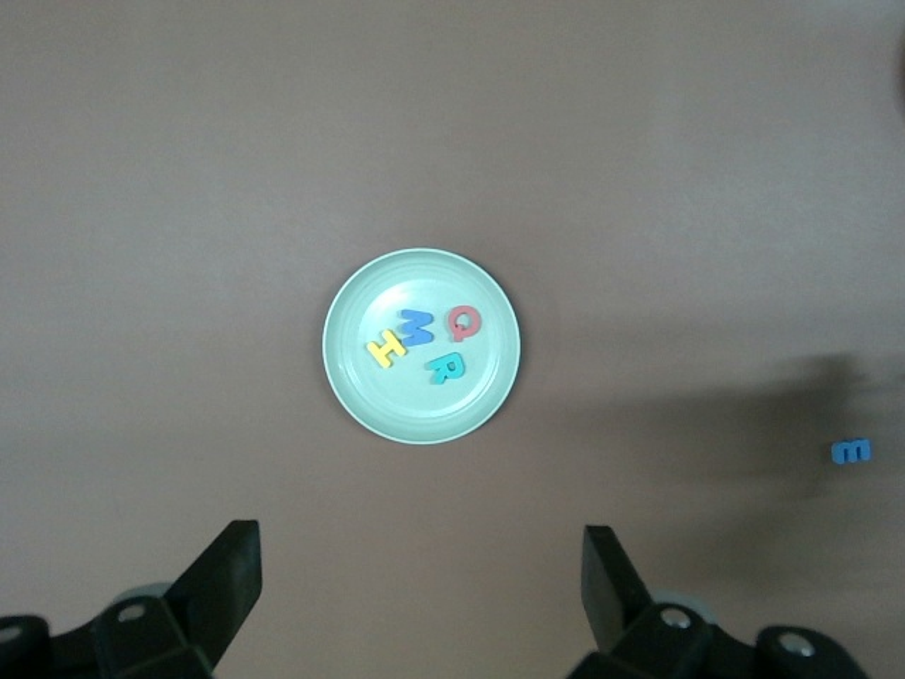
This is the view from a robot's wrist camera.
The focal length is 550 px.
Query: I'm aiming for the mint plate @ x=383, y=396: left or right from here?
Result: left
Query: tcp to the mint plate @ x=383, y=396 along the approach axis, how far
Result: 41.2 cm ahead.
